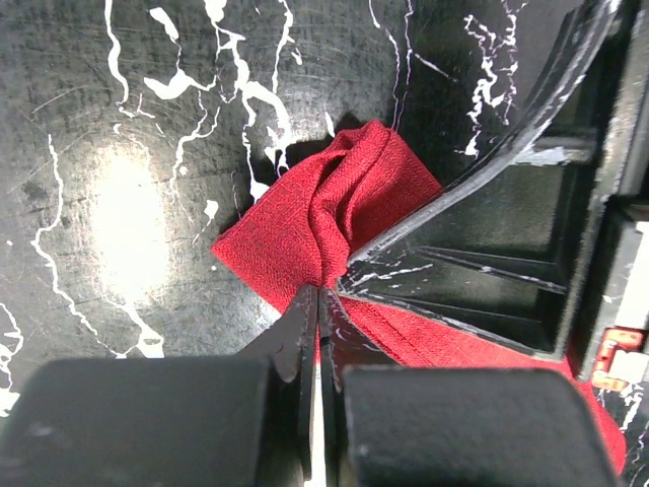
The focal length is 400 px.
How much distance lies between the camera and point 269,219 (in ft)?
0.47

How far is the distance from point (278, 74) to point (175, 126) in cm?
4.4

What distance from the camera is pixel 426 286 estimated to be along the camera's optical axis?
133 mm

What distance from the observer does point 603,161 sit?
0.310ft

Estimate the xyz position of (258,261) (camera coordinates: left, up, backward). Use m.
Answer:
(0.025, -0.005, -0.146)

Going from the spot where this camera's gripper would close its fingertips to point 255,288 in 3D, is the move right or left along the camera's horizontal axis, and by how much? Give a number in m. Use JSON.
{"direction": "left", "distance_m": 0.025}

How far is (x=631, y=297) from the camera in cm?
10.0

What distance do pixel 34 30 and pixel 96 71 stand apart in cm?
2.0

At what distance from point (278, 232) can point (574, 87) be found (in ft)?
0.32

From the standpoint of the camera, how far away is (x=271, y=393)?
38 mm

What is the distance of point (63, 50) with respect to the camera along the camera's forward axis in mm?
134

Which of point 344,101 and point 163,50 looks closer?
point 163,50

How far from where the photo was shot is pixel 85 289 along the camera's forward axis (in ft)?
0.53

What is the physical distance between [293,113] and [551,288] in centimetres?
11.1

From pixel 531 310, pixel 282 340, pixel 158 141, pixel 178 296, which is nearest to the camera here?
pixel 282 340

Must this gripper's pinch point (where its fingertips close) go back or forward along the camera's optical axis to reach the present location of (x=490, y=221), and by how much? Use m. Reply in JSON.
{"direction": "back", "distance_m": 0.029}

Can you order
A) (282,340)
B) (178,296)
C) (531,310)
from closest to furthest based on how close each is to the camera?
(282,340) → (531,310) → (178,296)

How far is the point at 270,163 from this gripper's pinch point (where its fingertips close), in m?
0.06

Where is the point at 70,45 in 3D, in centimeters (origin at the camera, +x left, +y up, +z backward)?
(8.7, 6.9, -13.4)

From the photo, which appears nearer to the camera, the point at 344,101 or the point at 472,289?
the point at 472,289

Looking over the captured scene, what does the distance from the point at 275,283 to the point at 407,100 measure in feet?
0.31

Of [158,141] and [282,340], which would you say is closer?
[282,340]

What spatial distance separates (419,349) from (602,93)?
0.12m

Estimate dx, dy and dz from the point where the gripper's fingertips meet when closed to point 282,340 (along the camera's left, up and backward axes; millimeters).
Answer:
(8, -3, 56)

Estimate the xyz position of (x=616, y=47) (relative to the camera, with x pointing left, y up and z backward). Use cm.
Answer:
(-6.7, 4.6, -9.1)

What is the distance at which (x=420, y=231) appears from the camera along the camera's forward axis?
0.423 ft

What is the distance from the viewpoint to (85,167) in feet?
0.48
